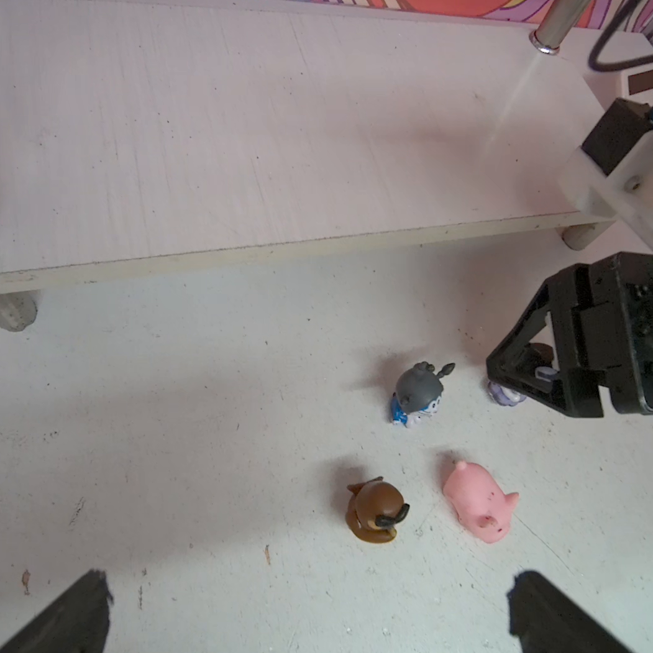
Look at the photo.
Prompt: If someone who confuses left with right were asked to point at the object on the left here, which would they point at, the brown figurine or the pink pig? Return JSON.
Response: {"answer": "the pink pig"}

Prompt: To line the brown figurine up horizontally with the pink pig in the image, which way should it not slide, left or right? Return JSON.
Response: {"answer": "left"}

